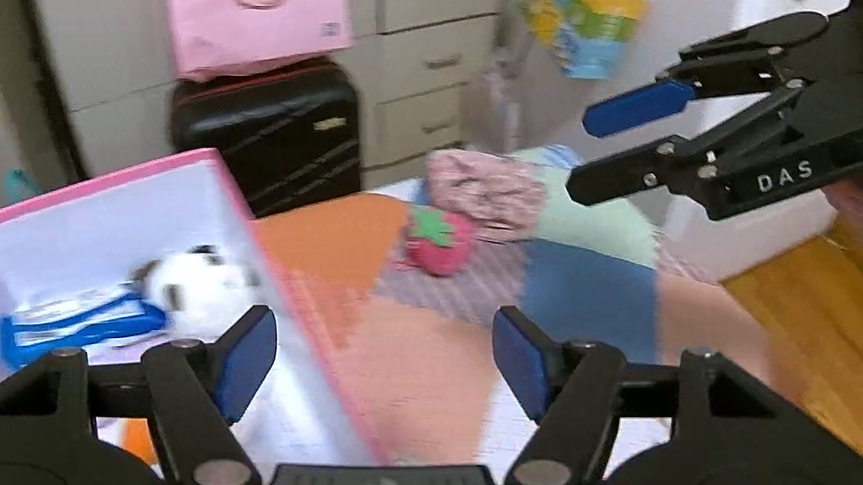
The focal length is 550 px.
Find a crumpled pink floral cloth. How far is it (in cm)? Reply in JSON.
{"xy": [487, 188], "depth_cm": 49.1}
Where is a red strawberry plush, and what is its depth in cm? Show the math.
Pixel: (440, 237)
Opposite edges: (406, 235), (471, 251)
Apparent size = sqrt((471 - 406)^2 + (251 - 235)^2) = 67 px
Actual size: about 5.5 cm
Distance from the camera = focal length * actual size / apparent size = 550 * 5.5 / 67 = 45.1 cm
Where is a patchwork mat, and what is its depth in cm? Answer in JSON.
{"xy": [446, 345], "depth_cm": 39.2}
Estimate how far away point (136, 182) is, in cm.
37.8
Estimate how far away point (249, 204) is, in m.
0.989
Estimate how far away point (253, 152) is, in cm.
93.7
